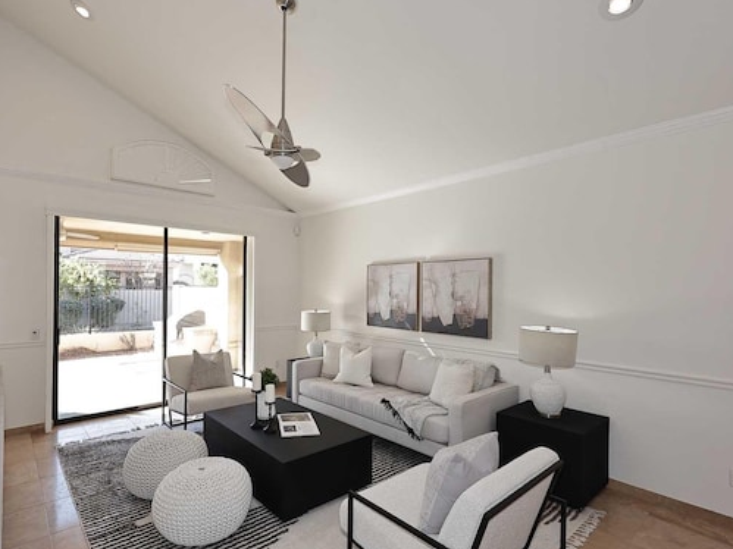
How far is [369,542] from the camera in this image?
1938 mm

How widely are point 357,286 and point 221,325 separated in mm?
2011

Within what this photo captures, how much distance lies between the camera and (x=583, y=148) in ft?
11.7

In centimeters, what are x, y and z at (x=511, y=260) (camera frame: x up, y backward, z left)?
(13, -401, -134)

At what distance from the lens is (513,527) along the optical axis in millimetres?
1784

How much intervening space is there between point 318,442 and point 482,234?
2571mm

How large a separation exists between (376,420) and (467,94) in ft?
9.58

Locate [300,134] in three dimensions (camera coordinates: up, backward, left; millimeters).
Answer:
(1474, -4316, 715)

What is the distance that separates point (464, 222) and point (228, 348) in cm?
364

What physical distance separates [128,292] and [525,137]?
455cm

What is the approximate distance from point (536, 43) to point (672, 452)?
2966 millimetres

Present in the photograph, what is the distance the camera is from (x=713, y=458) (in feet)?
9.77

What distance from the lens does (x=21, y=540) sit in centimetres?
222

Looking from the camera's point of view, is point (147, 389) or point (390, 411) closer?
point (390, 411)

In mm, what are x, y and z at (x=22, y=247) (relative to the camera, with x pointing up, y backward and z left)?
(280, -3879, 3528)

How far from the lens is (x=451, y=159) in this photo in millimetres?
4173

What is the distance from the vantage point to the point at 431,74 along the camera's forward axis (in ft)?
10.5

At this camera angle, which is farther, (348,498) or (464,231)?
(464,231)

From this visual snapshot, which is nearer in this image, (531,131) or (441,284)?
(531,131)

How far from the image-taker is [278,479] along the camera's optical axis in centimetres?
260

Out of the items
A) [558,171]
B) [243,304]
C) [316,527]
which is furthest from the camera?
[243,304]

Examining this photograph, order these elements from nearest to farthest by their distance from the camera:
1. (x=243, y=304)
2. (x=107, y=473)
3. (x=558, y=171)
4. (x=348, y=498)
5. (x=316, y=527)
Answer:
(x=348, y=498) → (x=316, y=527) → (x=107, y=473) → (x=558, y=171) → (x=243, y=304)

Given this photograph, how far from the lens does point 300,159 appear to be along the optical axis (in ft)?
8.59
